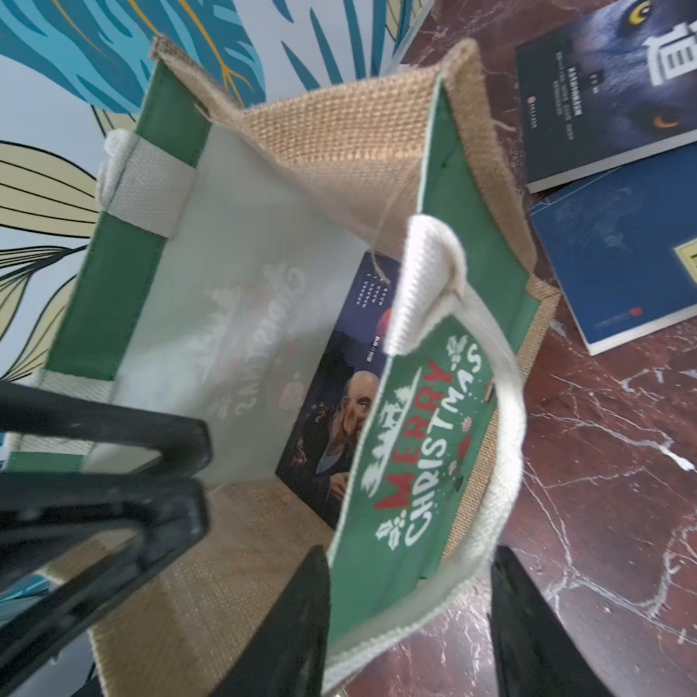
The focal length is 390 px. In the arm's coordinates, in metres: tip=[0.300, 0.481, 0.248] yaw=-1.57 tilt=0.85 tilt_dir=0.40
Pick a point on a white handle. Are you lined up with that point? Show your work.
White handle: at (437, 294)
Going straight down, the gripper lands at: (533, 503)
Error right in the picture: about 0.005 m (as if seen from straight overhead; perspective puts the point's pixel left of the landing spot)
Error up in the picture: about 0.071 m
Picture right, in the arm's axes = (cos(yaw), sin(yaw)) = (cos(-1.57), sin(-1.57)) = (0.001, -1.000)
Picture up, in the arm's axes = (-sin(yaw), cos(yaw)) = (1.000, 0.001)
Move = error right * picture right + error up * picture up = 0.005 * (0.001, -1.000) + 0.071 * (1.000, 0.001) = (0.071, -0.005) m
Target = tip + move = (0.300, 0.481) + (0.071, -0.005) = (0.371, 0.476) m
Length of the move = sqrt(0.071^2 + (-0.005)^2) = 0.071 m
Lined up (within 0.02 m)? 0.071 >= 0.02, so no
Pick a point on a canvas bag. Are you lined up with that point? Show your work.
Canvas bag: at (383, 153)
Going straight down, the gripper lands at: (533, 503)
Error right in the picture: about -0.017 m
Error up in the picture: about 0.131 m
Picture right, in the arm's axes = (cos(yaw), sin(yaw)) = (cos(-1.57), sin(-1.57)) = (0.001, -1.000)
Picture up, in the arm's axes = (-sin(yaw), cos(yaw)) = (1.000, 0.001)
Move = error right * picture right + error up * picture up = -0.017 * (0.001, -1.000) + 0.131 * (1.000, 0.001) = (0.131, 0.017) m
Target = tip + move = (0.300, 0.481) + (0.131, 0.017) = (0.431, 0.498) m
Length of the move = sqrt(0.131^2 + 0.017^2) = 0.132 m
Lined up (within 0.02 m)? 0.132 >= 0.02, so no
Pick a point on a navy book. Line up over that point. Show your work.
Navy book: at (650, 76)
Going straight down, the gripper lands at: (533, 503)
Error right in the picture: about 0.118 m
Error up in the picture: about 0.295 m
Picture right, in the arm's axes = (cos(yaw), sin(yaw)) = (cos(-1.57), sin(-1.57)) = (0.001, -1.000)
Picture up, in the arm's axes = (-sin(yaw), cos(yaw)) = (1.000, 0.001)
Move = error right * picture right + error up * picture up = 0.118 * (0.001, -1.000) + 0.295 * (1.000, 0.001) = (0.295, -0.118) m
Target = tip + move = (0.300, 0.481) + (0.295, -0.118) = (0.595, 0.363) m
Length of the move = sqrt(0.295^2 + (-0.118)^2) = 0.318 m
Lined up already (within 0.02 m)? 0.318 >= 0.02, so no
